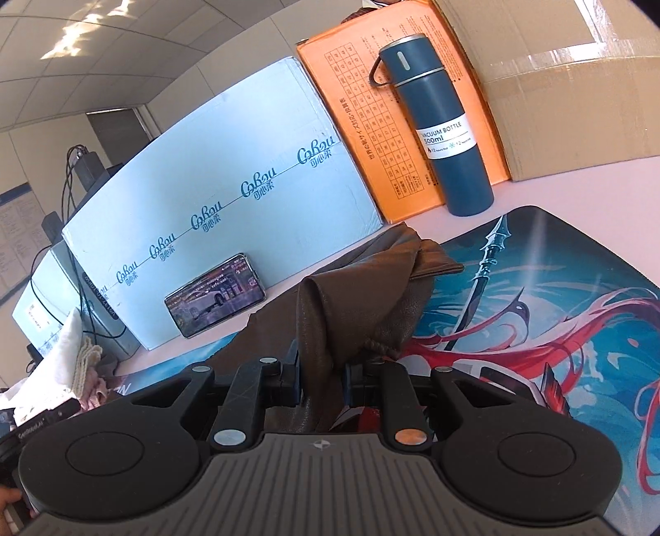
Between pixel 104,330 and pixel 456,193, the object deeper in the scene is pixel 104,330.
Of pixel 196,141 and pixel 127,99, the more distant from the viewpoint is pixel 127,99.
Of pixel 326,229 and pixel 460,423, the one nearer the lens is pixel 460,423.
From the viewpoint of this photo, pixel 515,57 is 235 mm away.
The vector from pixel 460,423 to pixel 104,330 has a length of 622 mm.
